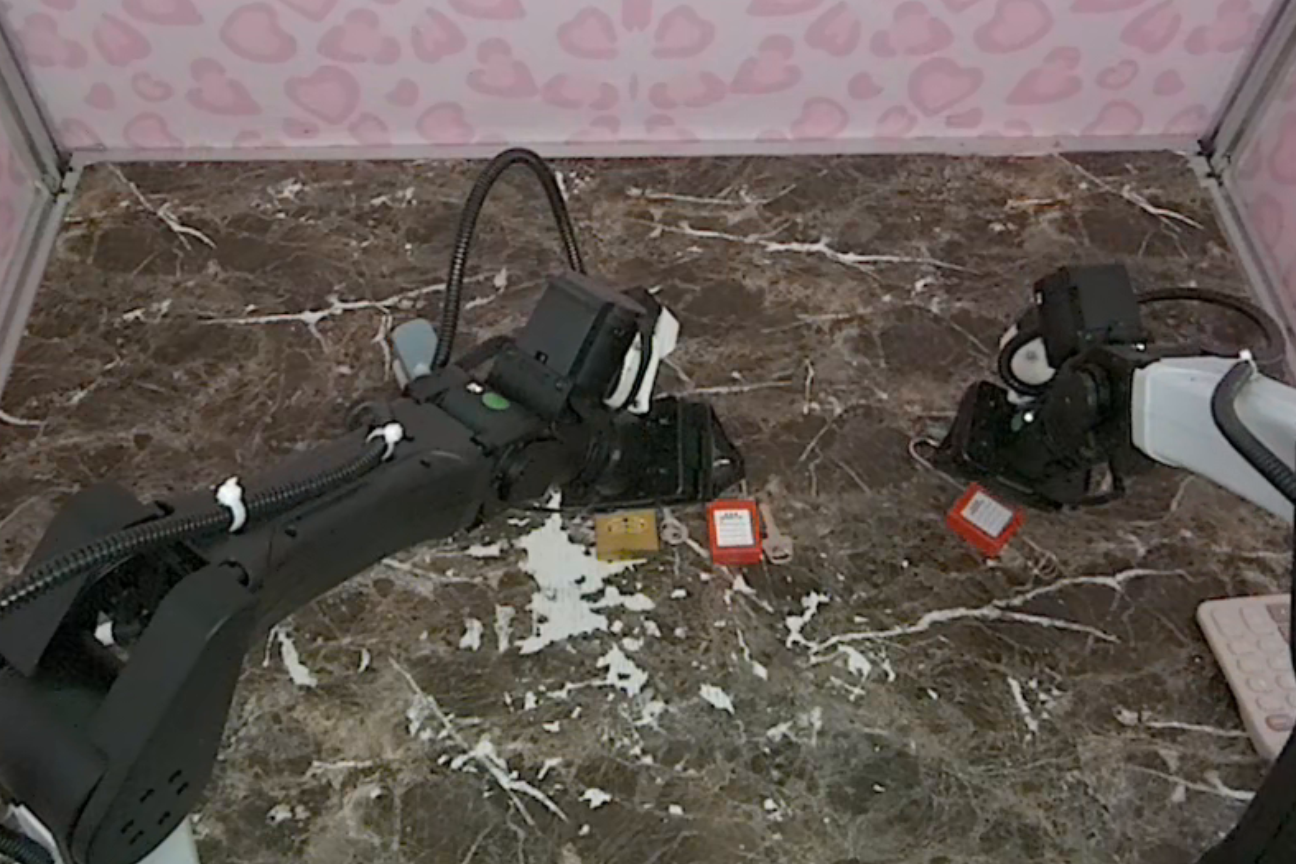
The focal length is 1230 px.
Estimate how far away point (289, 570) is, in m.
0.522
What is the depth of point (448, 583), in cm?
93.9
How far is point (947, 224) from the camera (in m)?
1.178
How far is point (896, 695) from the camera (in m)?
0.888
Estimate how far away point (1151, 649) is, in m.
0.905
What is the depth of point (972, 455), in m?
0.886
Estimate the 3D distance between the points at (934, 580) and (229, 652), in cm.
62.5
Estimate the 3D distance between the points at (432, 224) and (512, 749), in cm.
50.0
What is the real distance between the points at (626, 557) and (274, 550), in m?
0.480
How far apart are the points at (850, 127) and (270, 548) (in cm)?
88.8
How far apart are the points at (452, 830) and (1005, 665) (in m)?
0.413
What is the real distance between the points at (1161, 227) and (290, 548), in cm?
95.3
